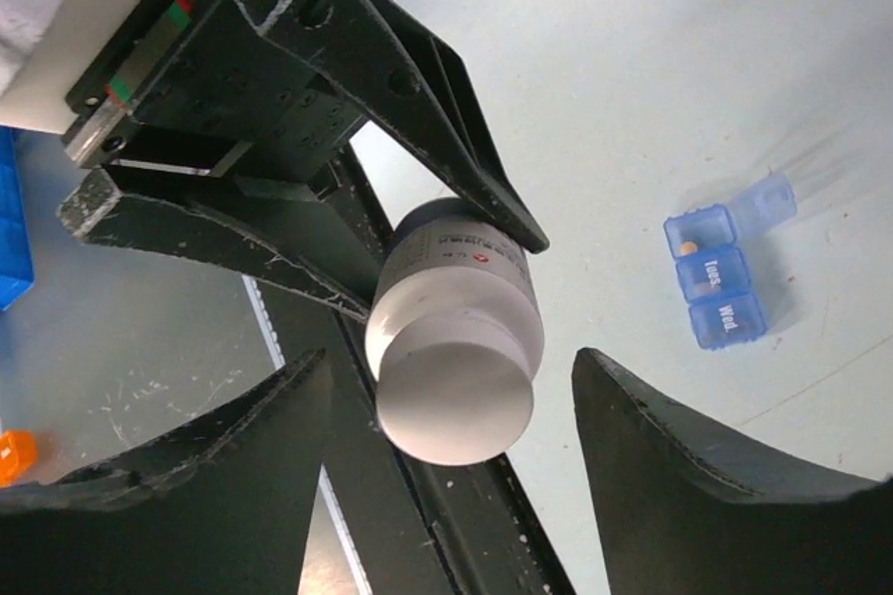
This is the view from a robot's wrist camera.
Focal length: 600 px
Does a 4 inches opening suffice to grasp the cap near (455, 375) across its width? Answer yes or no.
yes
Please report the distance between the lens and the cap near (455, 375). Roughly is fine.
6 inches
